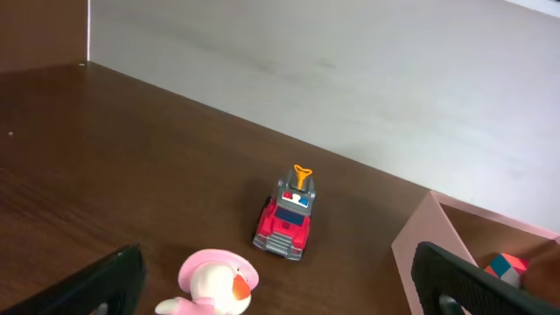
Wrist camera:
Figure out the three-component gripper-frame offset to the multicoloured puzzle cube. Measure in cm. 29.6 right; 22.0 down; 19.8 forward
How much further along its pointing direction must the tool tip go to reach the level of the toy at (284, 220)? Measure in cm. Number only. 18.0
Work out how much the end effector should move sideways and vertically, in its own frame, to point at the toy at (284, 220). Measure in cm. 0.5 right; 12.6 down
